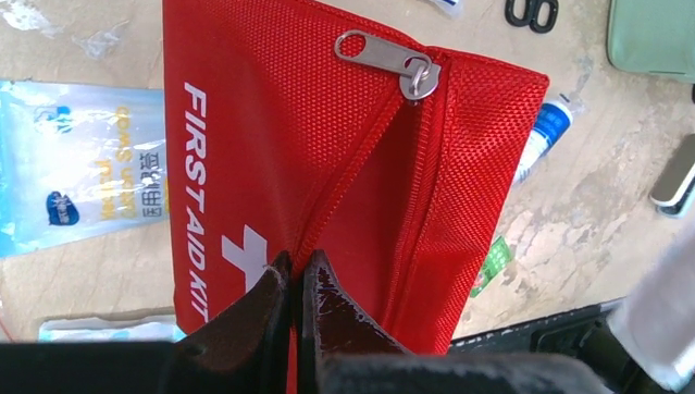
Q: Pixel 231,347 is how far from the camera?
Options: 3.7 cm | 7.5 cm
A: 7.5 cm
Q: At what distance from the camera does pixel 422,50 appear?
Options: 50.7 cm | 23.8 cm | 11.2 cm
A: 11.2 cm
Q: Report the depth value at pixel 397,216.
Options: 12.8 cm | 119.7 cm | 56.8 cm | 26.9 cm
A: 12.8 cm
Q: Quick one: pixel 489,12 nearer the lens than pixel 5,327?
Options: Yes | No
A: No
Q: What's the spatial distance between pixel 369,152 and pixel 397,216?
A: 2.2 cm
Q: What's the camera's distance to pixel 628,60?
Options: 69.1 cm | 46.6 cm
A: 46.6 cm
